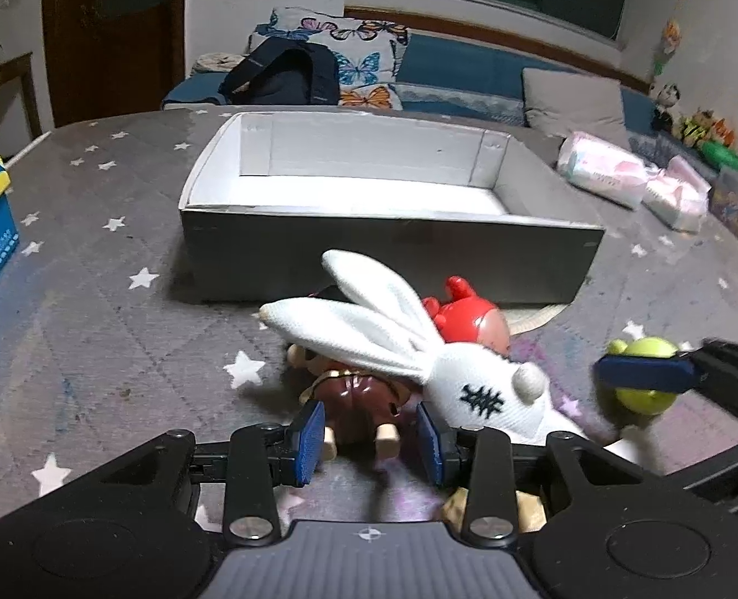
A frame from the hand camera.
Please determine whether the spot at pixel (285,157) is closer to the camera than the spot at pixel (184,204).
no

i need the depth for the spot at pixel (140,25)
Use metres.
Roughly 1.627 meters.

Order the spot at pixel (174,244) and the spot at pixel (597,410) by distance to the camera: which is closest?
I'd say the spot at pixel (597,410).

Which is farther out, the spot at pixel (696,119) or the spot at pixel (529,236)?
The spot at pixel (696,119) sits farther back.

For the log: distance between the spot at pixel (285,157) and the spot at pixel (597,410) (metres)?
Best guess: 0.346 meters.

